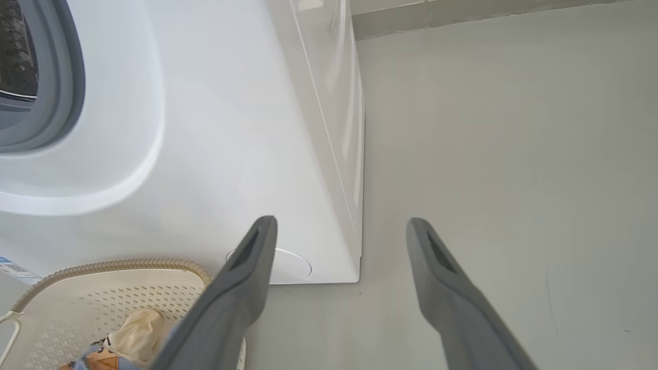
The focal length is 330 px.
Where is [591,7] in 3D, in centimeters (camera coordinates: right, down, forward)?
(65.4, -44.3, 78.6)

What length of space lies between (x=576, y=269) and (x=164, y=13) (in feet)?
1.610

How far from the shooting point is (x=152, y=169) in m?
0.297

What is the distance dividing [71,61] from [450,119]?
1.889ft

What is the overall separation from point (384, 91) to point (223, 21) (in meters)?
0.594

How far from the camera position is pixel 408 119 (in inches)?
25.85

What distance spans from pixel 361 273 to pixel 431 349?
127mm

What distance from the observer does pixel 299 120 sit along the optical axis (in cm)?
24.3

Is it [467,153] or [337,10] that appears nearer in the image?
[337,10]

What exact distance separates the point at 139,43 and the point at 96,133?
0.392 ft

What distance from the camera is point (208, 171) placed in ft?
0.958

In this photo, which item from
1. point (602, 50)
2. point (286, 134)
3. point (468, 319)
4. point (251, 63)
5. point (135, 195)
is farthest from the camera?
point (602, 50)

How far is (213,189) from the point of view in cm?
31.1

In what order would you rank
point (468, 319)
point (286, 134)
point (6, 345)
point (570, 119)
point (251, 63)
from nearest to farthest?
point (468, 319) < point (251, 63) < point (286, 134) < point (6, 345) < point (570, 119)

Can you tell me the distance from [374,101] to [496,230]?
1.253 ft

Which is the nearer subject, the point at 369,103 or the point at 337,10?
the point at 337,10

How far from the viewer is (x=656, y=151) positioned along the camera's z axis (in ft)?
1.562

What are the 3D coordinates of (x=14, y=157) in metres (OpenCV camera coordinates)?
(-0.320, -0.028, 0.331)

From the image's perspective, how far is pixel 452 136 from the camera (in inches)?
23.55

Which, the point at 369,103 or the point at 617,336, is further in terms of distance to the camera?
the point at 369,103

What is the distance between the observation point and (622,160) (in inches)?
18.96

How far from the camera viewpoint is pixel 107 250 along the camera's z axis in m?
0.425

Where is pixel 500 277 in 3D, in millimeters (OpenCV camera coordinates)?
(213, 115, 416)
